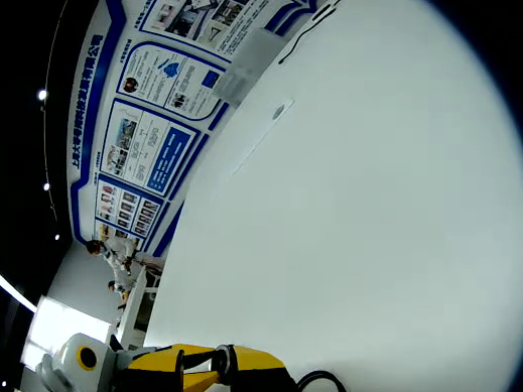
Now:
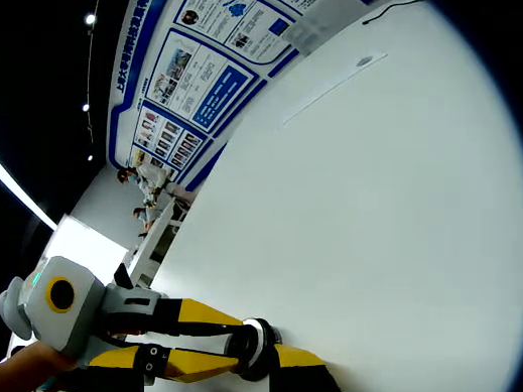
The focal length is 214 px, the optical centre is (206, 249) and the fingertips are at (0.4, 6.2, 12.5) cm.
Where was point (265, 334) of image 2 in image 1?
[230, 353]
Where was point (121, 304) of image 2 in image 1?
[130, 360]
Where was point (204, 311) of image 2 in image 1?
[189, 348]
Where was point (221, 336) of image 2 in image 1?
[204, 362]
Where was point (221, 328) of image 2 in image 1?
[202, 356]
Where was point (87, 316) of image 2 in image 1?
[107, 372]
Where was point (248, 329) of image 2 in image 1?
[220, 352]
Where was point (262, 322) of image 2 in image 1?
[229, 347]
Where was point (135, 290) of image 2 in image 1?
[137, 350]
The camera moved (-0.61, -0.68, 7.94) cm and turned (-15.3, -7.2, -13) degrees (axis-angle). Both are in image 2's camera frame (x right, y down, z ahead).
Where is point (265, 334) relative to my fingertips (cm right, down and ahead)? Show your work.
Same point in image 1: (230, 353)
Lens distortion: too large to triangulate
Depth by eye ≈ 12.4 cm
Right of the camera ≈ 3.7 cm
Down from the camera ≈ 5.4 cm
Offset = (right, down, depth) - fingertips = (3.7, 5.4, 12.4) - (0.4, 6.2, 12.5) = (3.3, -0.8, -0.1) cm
Would closing now pinch that exact spot? maybe
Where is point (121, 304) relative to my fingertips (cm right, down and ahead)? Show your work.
Same point in image 1: (130, 360)
Lens distortion: too large to triangulate
Depth by eye ≈ 16.3 cm
Right of the camera ≈ -7.1 cm
Down from the camera ≈ 4.6 cm
Offset = (right, down, depth) - fingertips = (-7.1, 4.6, 16.3) - (0.4, 6.2, 12.5) = (-7.5, -1.6, 3.8) cm
Would closing now pinch that exact spot? no
